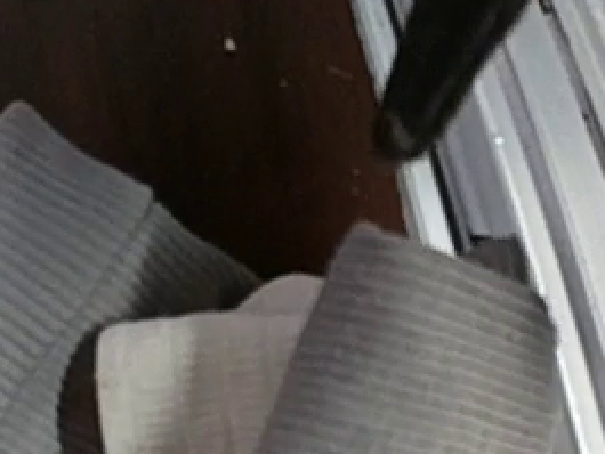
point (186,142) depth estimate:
14 cm
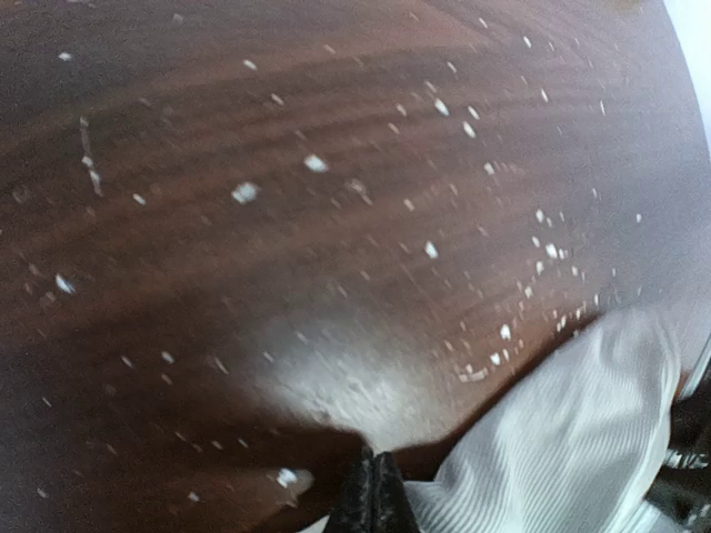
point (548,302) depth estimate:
13 cm
